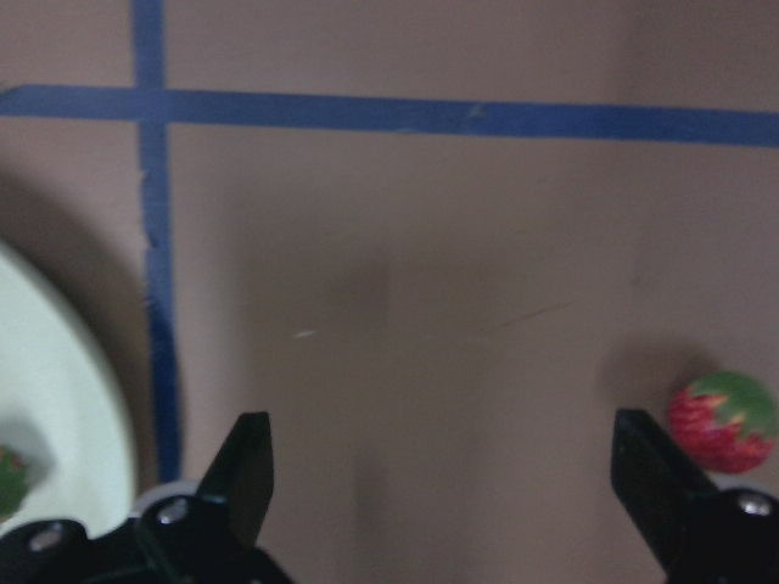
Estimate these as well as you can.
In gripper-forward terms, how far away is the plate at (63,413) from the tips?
about 1.3 in
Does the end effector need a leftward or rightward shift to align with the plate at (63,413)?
left
